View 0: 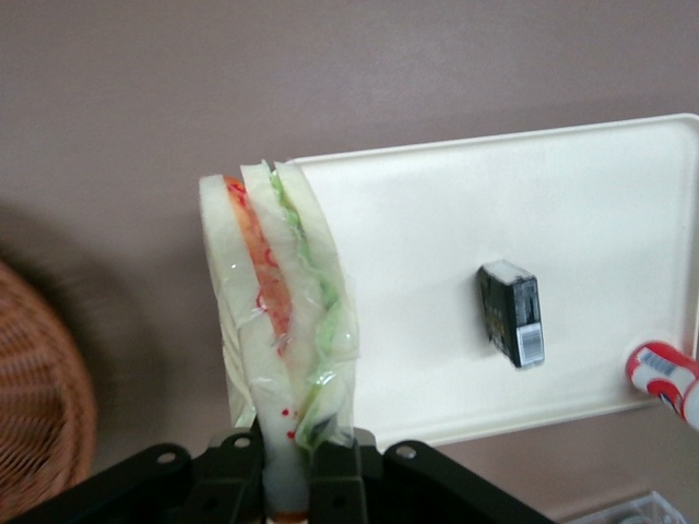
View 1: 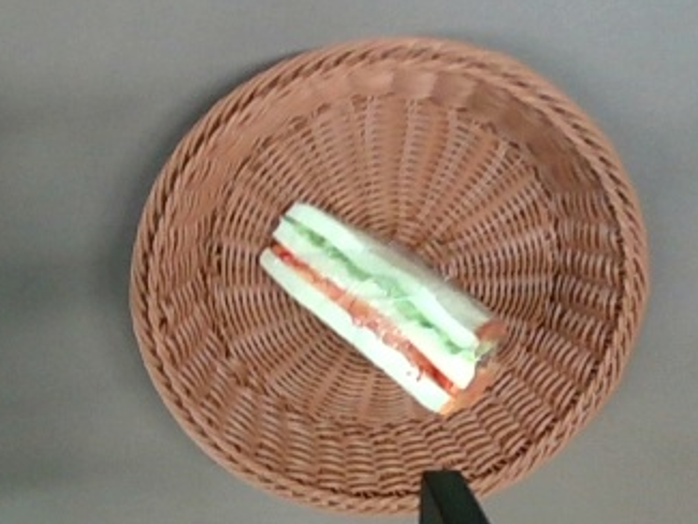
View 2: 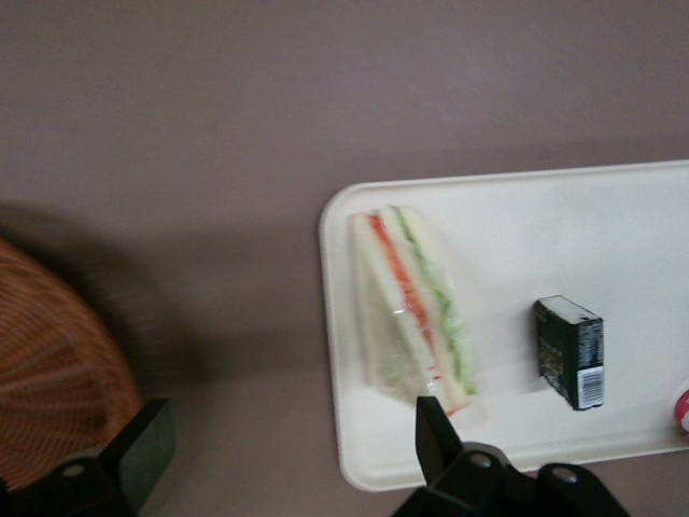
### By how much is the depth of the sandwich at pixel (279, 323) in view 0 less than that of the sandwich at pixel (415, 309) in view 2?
208 mm.

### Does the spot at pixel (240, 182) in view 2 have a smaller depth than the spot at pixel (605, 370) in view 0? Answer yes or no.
Yes.

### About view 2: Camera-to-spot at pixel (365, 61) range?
291 mm.

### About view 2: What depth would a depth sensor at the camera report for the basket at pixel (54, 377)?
308 mm.

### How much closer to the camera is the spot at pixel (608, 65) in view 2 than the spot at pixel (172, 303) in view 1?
180 mm.

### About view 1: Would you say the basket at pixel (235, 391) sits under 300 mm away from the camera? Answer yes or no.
No.

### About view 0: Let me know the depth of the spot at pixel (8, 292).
273 mm.

